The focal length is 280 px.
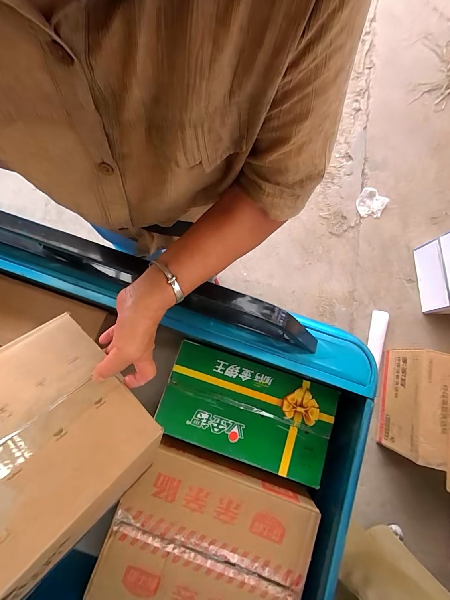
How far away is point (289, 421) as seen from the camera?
0.67 meters

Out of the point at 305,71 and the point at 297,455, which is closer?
the point at 305,71

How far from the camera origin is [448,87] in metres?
1.63

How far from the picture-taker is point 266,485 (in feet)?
2.12

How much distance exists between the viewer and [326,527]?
23.58 inches

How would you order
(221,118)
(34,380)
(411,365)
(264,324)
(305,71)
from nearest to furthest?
(305,71) < (221,118) < (34,380) < (264,324) < (411,365)

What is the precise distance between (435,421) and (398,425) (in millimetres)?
133

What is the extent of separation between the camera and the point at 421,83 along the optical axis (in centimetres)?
174.9

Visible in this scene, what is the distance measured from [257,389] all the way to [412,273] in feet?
3.53

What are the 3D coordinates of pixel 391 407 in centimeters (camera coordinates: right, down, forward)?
(66.9, 42.9, 110.7)

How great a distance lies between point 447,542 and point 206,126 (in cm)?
179.8

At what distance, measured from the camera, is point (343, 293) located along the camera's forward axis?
4.159 feet

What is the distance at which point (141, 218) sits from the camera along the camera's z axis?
0.34 meters

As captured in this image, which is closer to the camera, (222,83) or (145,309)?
(222,83)

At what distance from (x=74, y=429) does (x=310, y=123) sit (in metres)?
0.39

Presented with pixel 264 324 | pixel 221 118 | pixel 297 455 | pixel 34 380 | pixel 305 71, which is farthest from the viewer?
pixel 297 455

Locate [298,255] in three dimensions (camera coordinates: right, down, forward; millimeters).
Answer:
(344, -208, 1294)

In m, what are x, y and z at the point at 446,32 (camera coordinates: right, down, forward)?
(1.402, -1.690, 1.749)

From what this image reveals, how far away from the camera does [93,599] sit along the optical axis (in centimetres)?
56.7

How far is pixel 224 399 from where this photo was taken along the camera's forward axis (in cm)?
67.7

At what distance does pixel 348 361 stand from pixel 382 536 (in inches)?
35.63

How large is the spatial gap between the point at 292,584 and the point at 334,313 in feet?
2.97

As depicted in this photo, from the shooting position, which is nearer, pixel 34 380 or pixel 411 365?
pixel 34 380
